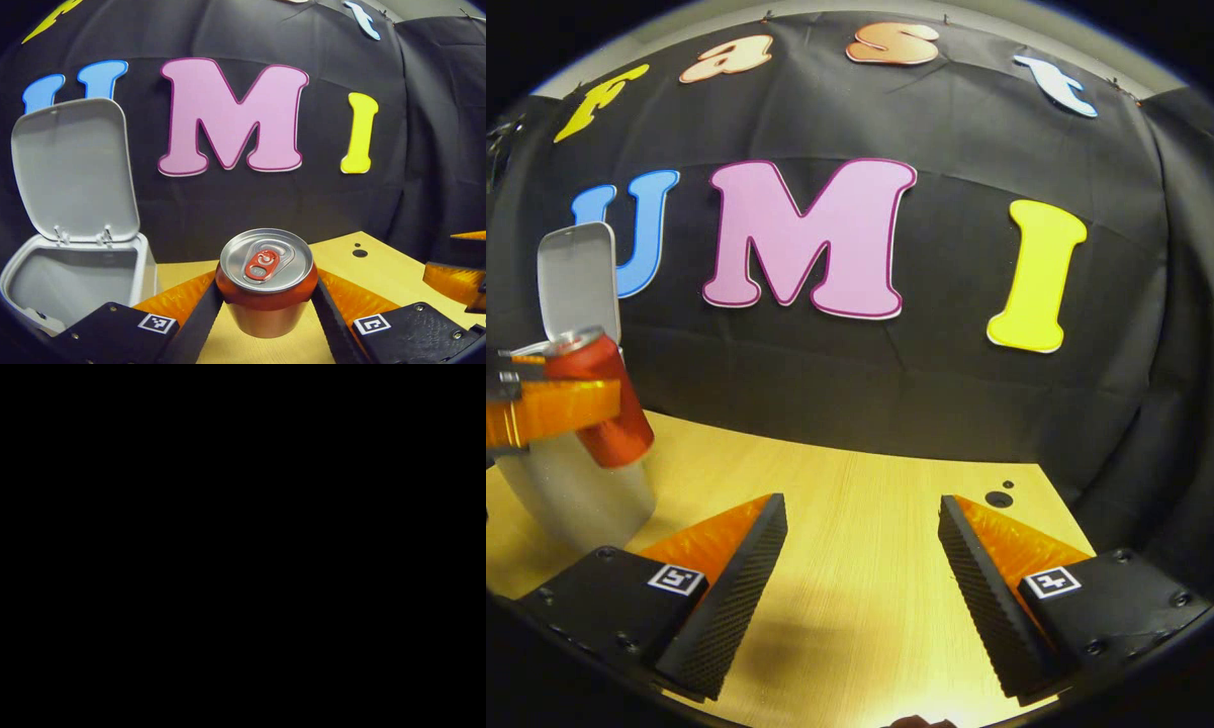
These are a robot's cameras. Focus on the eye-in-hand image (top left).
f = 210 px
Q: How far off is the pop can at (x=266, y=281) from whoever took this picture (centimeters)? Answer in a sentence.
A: From where the picture was taken, the pop can at (x=266, y=281) is about 9.9 cm away.
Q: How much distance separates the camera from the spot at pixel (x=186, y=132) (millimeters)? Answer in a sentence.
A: In this image, the depth of the spot at pixel (x=186, y=132) is roughly 418 mm.
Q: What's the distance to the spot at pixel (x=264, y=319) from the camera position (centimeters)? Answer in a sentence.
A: From the viewpoint of this photo, the spot at pixel (x=264, y=319) is 10.1 cm away.
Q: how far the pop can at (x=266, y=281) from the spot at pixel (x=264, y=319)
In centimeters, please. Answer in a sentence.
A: In the real scene, the pop can at (x=266, y=281) and the spot at pixel (x=264, y=319) are separated by 3.7 cm, point to point.
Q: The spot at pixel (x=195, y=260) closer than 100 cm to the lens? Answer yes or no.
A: Yes
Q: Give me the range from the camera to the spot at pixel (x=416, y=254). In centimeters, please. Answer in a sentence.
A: The spot at pixel (x=416, y=254) has a depth from the camera of 62.6 cm.
